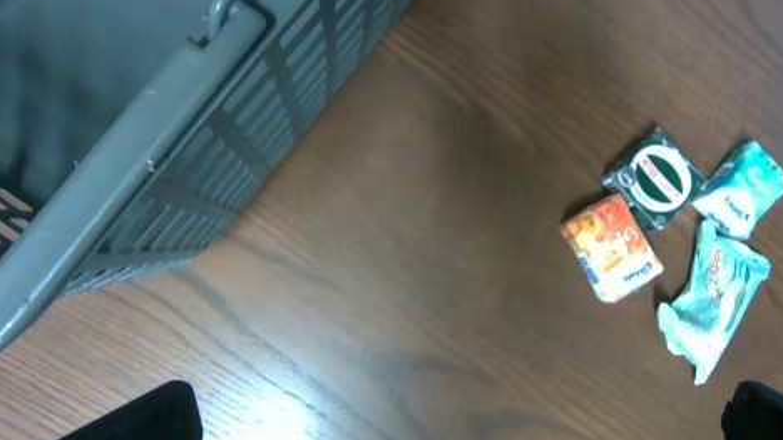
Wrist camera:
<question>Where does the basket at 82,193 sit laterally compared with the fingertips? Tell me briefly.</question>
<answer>Should be 100 mm to the left.</answer>
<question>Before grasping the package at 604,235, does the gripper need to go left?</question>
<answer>no</answer>
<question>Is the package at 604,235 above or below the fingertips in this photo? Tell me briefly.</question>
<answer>In the photo, the package at 604,235 is above the fingertips.</answer>
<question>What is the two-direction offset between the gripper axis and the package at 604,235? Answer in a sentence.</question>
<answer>Move the gripper 117 mm to the right and 127 mm down.</answer>
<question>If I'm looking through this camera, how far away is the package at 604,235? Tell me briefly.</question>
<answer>Close to 430 mm.</answer>
